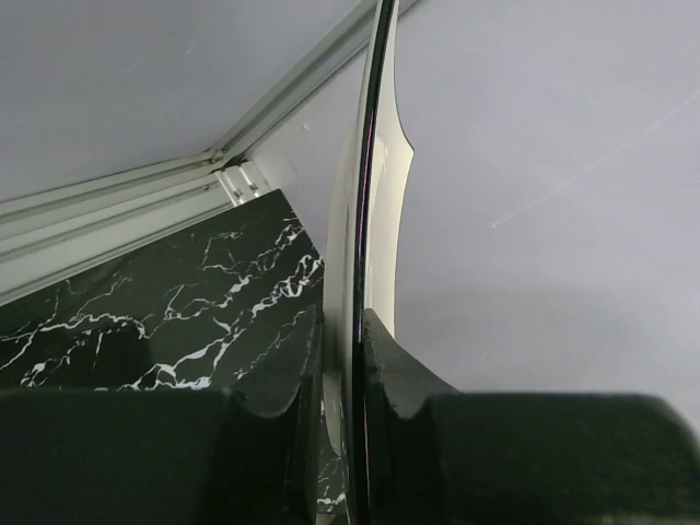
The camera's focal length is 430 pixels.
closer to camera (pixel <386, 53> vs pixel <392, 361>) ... pixel <392, 361>
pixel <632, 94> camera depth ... 34.6 centimeters
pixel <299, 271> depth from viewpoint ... 55.0 centimeters
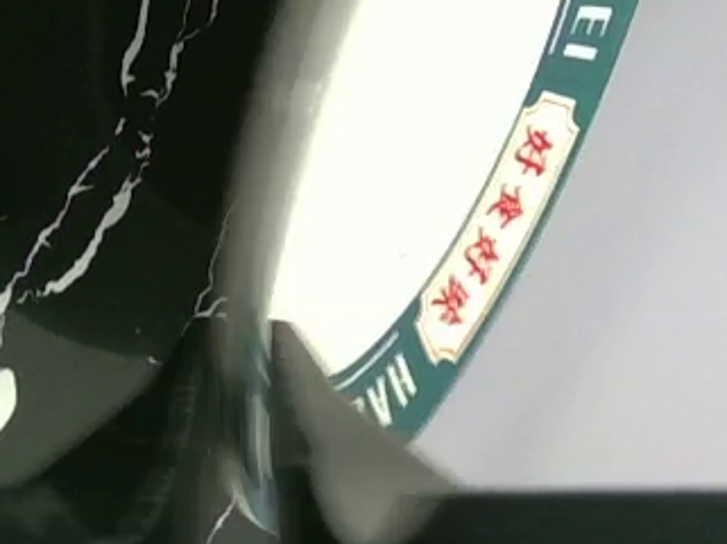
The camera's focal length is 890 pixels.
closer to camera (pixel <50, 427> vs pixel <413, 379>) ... pixel <50, 427>
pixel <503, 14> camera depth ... 21.0 centimeters
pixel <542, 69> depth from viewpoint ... 23.2 centimeters
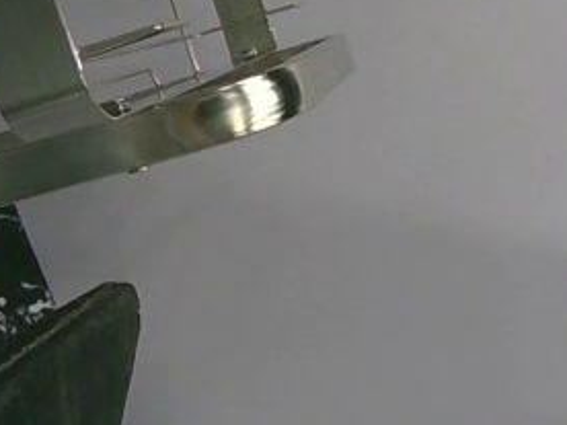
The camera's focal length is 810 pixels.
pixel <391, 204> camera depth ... 74.6 centimeters
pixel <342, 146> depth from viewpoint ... 74.1 centimeters
